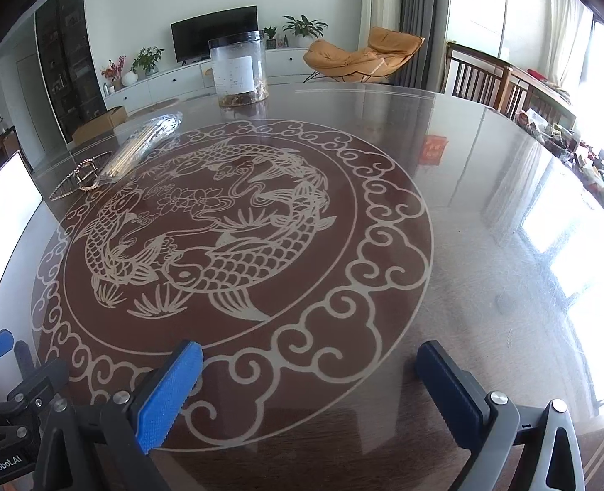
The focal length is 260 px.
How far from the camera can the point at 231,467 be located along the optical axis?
0.077 metres

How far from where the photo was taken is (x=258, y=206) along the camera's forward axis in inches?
7.33

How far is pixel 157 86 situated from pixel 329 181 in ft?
9.371

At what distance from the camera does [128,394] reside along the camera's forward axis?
6.2 centimetres

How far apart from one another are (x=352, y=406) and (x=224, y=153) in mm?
247

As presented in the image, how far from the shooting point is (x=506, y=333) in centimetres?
11.1

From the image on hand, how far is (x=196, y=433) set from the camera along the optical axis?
8.6 centimetres

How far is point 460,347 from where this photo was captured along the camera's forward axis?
0.360 feet

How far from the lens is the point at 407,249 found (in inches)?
6.12

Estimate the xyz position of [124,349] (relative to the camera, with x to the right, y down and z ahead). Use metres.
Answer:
(-0.103, 0.057, 0.112)

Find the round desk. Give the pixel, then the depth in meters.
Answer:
(490,241), 0.161 meters

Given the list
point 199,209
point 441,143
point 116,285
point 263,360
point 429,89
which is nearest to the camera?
point 263,360

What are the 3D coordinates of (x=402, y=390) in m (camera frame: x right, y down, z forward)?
(0.047, 0.067, 0.099)

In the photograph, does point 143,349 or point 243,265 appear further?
point 243,265

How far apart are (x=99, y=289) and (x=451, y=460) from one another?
0.237 metres

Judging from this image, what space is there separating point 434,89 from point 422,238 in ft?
8.178

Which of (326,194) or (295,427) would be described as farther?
(326,194)

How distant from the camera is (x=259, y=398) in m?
0.100
